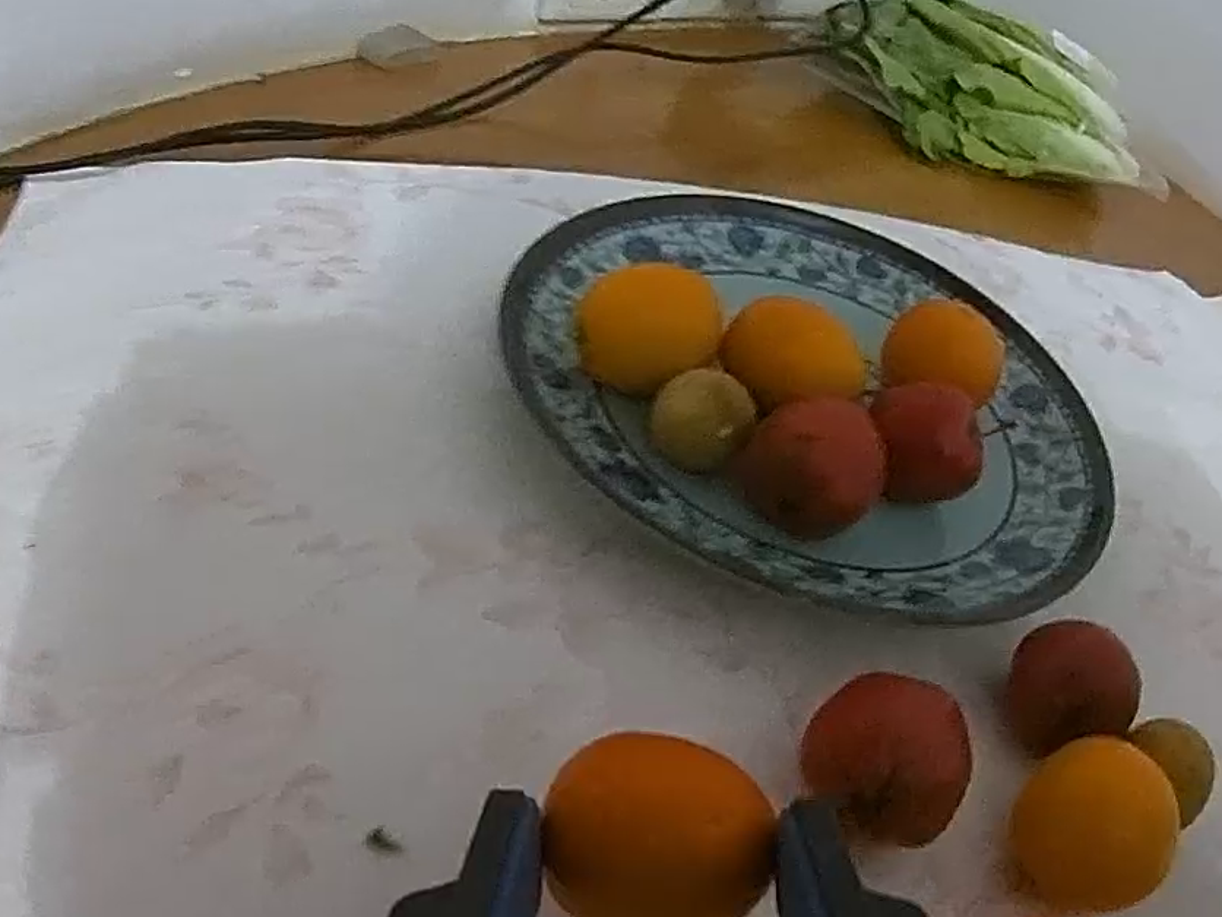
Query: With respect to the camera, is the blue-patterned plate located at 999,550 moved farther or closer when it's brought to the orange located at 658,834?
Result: Closer
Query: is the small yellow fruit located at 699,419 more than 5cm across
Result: No
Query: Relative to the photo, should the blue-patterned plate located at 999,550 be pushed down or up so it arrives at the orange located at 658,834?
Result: Down
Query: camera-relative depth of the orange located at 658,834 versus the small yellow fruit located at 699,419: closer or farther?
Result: Closer
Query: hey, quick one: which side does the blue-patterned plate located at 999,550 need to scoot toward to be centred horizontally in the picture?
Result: Left
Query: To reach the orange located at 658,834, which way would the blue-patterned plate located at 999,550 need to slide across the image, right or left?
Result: Left
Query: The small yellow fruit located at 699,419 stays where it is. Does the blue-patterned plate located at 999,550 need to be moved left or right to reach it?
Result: Left
